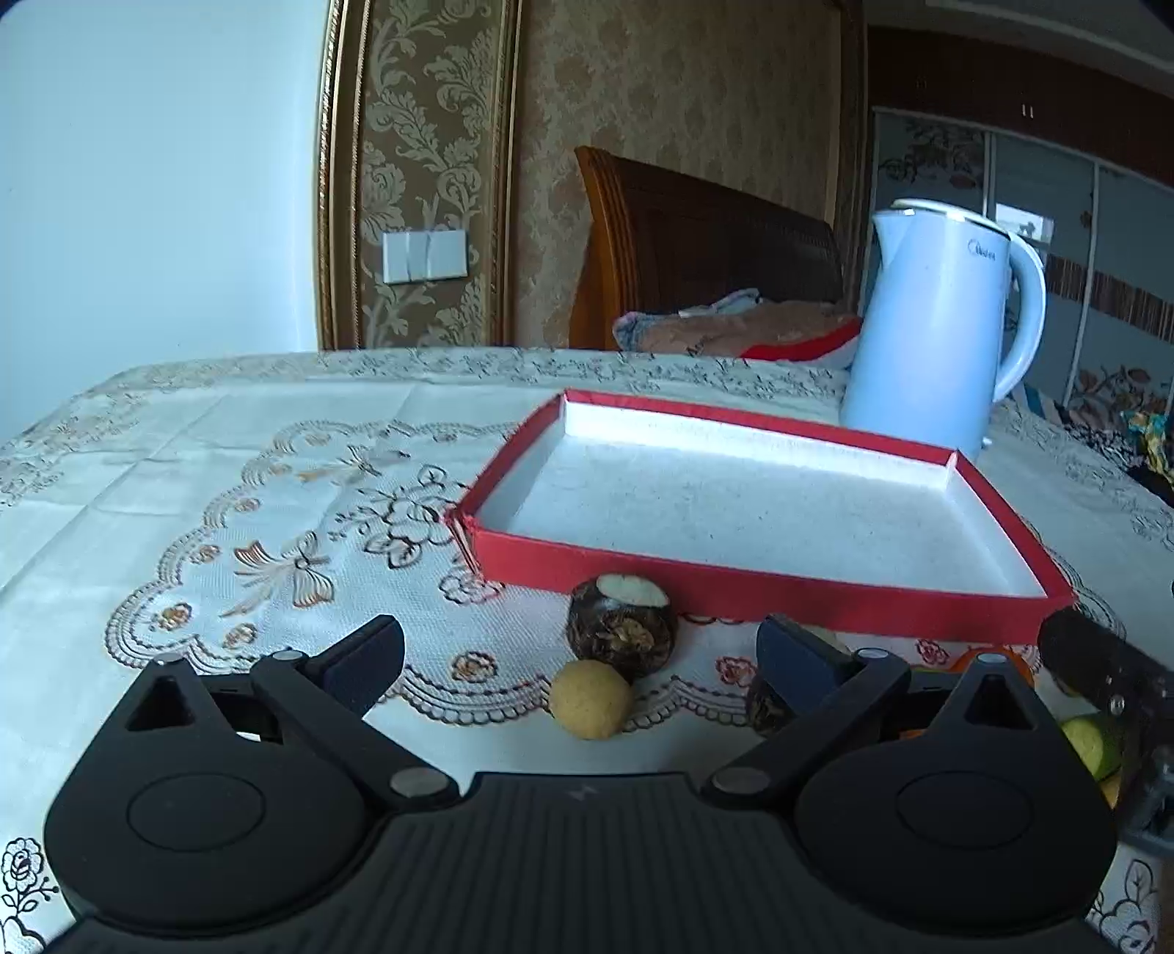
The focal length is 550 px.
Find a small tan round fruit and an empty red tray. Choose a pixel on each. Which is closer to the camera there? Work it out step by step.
Small tan round fruit: pixel (591, 698), depth: about 17.2 cm
Empty red tray: pixel (764, 588), depth: about 22.0 cm
Depths: 17.2 < 22.0
Answer: small tan round fruit
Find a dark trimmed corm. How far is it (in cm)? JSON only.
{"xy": [622, 622], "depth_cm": 19.1}
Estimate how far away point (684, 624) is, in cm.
23.4
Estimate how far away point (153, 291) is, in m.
0.636
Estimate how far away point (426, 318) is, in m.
0.965
